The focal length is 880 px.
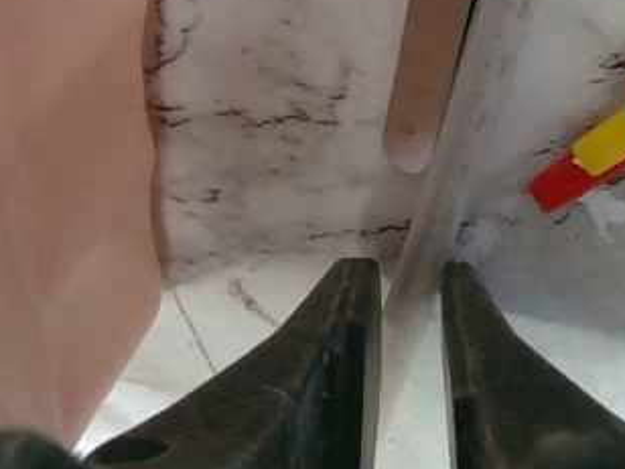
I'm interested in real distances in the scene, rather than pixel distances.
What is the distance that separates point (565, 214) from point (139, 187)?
2.93 inches

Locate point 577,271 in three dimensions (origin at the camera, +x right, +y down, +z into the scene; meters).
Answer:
(0.043, 0.006, 0.138)

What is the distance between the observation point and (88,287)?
147mm

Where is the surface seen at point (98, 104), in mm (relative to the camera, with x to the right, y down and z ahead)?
(-31, -20, 136)

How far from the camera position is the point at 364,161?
0.144 meters

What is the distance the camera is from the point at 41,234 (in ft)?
0.415

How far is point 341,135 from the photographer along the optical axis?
0.143m

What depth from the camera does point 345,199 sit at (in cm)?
15.1

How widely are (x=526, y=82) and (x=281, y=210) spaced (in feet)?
0.179

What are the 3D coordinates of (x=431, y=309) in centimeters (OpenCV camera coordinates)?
(2.2, 1.3, 15.7)

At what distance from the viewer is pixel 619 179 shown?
0.124 m

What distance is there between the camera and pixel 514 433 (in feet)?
0.251

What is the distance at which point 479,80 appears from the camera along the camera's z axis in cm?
12.5

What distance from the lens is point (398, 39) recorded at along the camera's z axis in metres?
0.127
